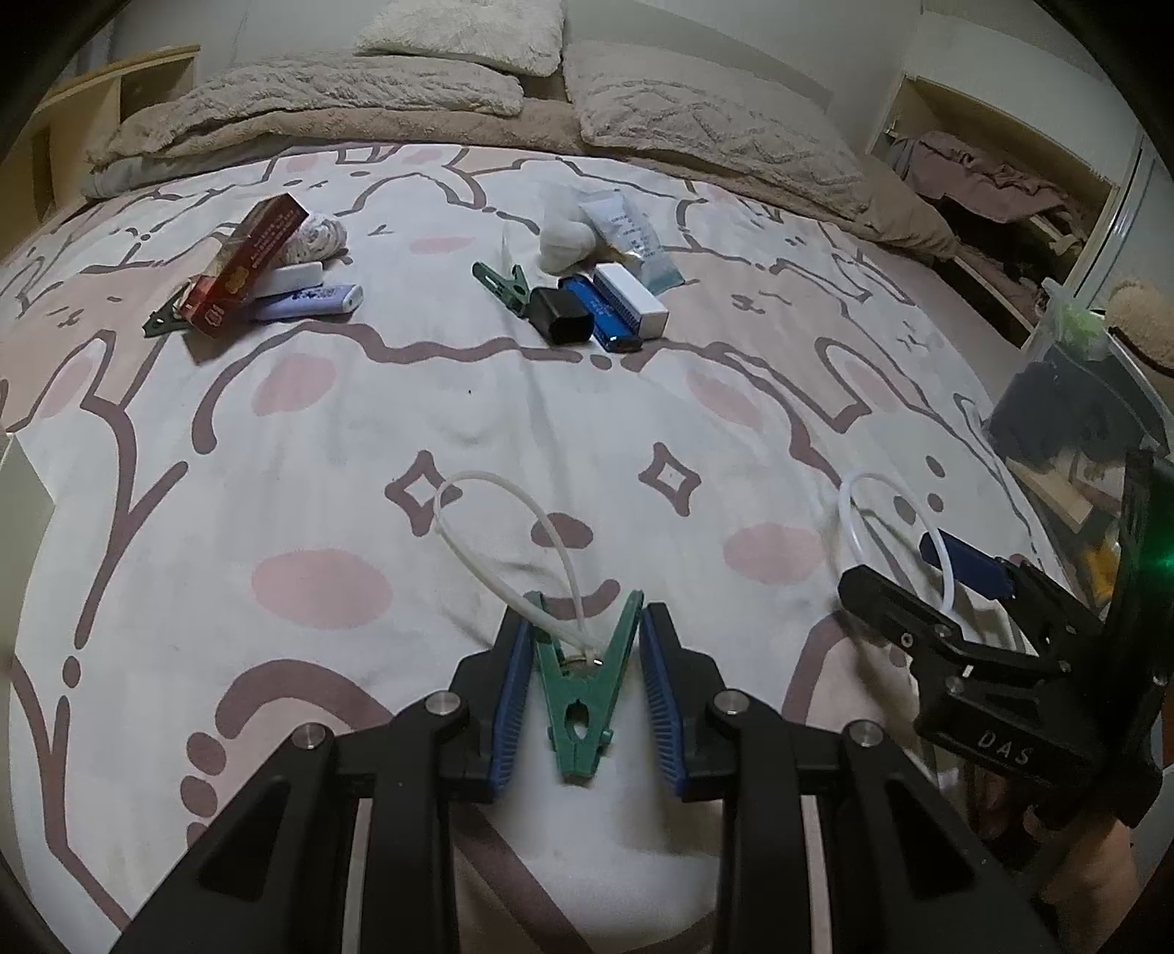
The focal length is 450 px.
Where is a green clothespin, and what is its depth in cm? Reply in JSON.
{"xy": [577, 700], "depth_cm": 11.2}
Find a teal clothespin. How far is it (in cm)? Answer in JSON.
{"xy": [511, 289], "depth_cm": 23.5}
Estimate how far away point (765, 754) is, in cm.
6.4
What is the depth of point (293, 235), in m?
0.21
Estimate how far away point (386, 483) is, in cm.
15.0
